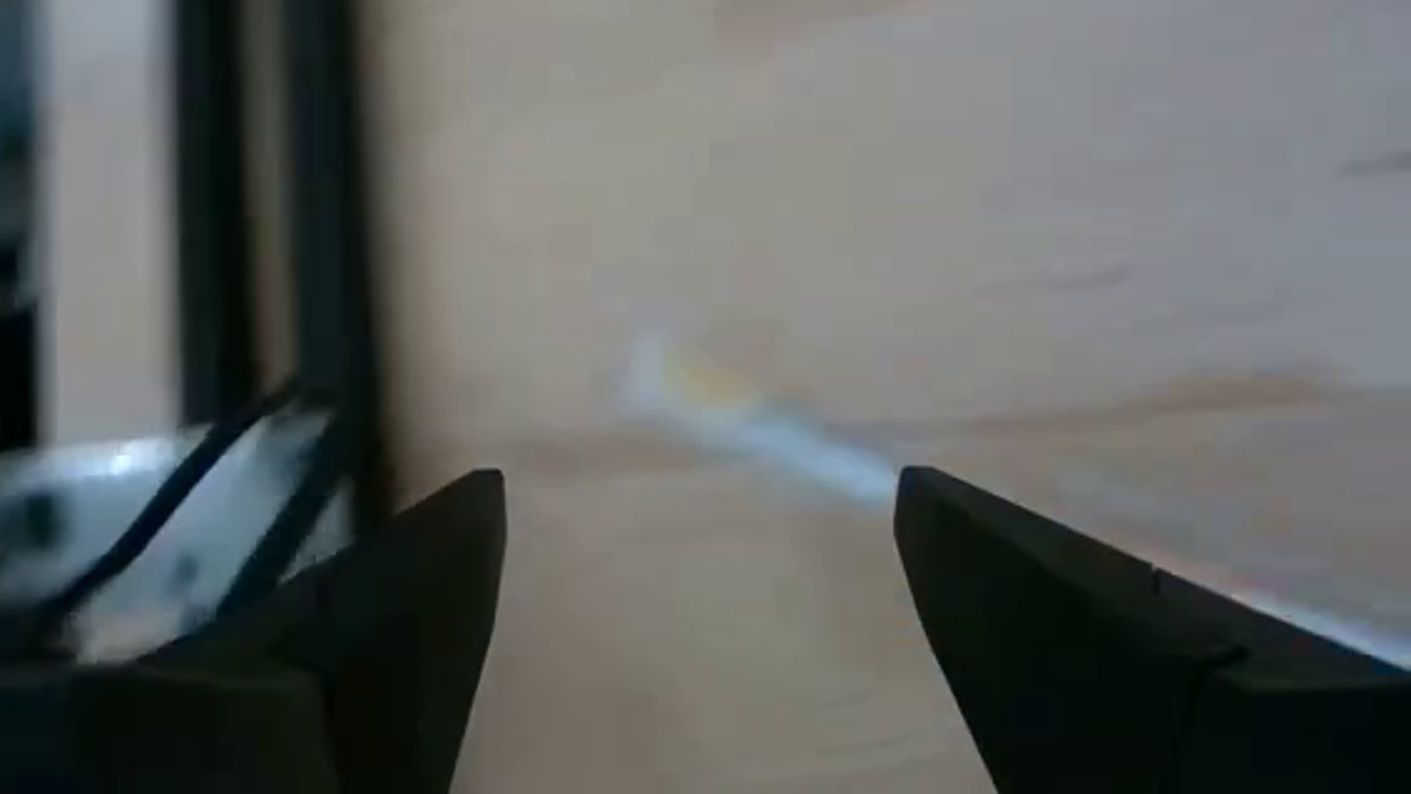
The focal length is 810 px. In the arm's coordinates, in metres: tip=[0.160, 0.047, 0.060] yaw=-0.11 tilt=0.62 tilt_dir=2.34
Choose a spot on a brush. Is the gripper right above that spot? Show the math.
Brush: at (752, 416)
Going straight down, the gripper lands at: (851, 445)
Offset right in the picture: about -0.024 m
Offset up in the picture: about 0.005 m
Picture right, in the arm's axes = (cos(yaw), sin(yaw)) = (cos(-0.11), sin(-0.11)) = (0.994, -0.110)
Picture up, in the arm's axes = (-sin(yaw), cos(yaw)) = (0.110, 0.994)
Move = offset right * picture right + offset up * picture up = -0.024 * (0.994, -0.110) + 0.005 * (0.110, 0.994) = (-0.023, 0.008) m
Target = tip + move = (0.160, 0.047) + (-0.023, 0.008) = (0.137, 0.055) m
Distance to move = sqrt((-0.023)^2 + 0.008^2) = 0.024 m
Lined up (within 0.02 m)? 0.024 >= 0.02, so no
